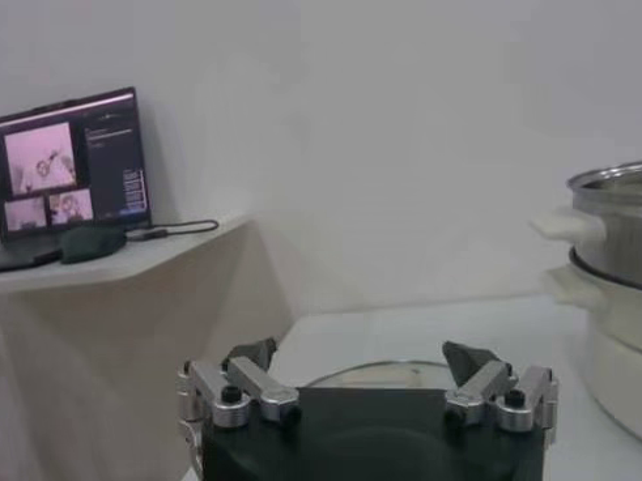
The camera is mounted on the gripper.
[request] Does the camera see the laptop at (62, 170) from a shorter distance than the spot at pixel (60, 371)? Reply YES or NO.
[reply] YES
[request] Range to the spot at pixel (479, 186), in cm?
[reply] 68.9 centimeters
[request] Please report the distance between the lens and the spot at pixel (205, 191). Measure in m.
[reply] 0.822 meters
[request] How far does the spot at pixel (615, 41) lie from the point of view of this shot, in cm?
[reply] 60.1 centimeters
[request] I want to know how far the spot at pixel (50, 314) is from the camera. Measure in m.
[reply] 0.986 meters
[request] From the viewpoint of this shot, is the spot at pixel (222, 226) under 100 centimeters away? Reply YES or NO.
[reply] YES
